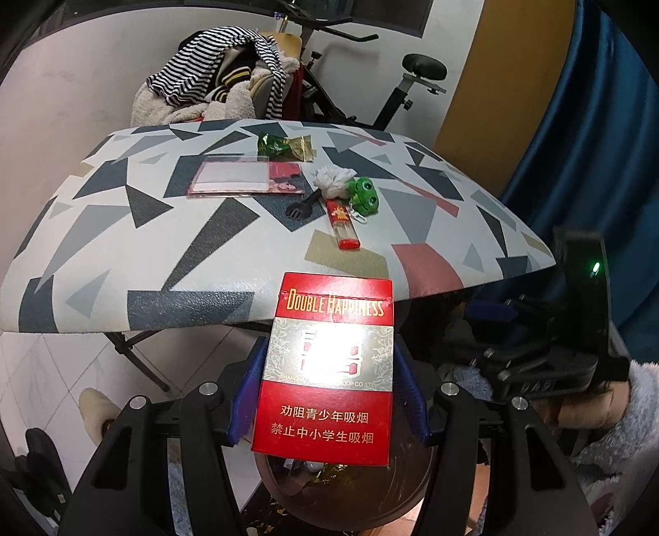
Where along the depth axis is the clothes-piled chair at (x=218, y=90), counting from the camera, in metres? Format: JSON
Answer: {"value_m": 0.653}
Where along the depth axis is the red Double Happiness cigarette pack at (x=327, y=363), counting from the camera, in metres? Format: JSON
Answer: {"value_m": 0.101}
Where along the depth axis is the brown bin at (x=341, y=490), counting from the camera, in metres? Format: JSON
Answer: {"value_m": 0.366}
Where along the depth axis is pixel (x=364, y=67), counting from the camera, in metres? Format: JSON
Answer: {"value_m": 1.061}
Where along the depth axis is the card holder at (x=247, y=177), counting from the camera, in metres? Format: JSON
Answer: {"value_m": 0.322}
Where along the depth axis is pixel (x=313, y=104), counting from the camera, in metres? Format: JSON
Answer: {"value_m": 1.098}
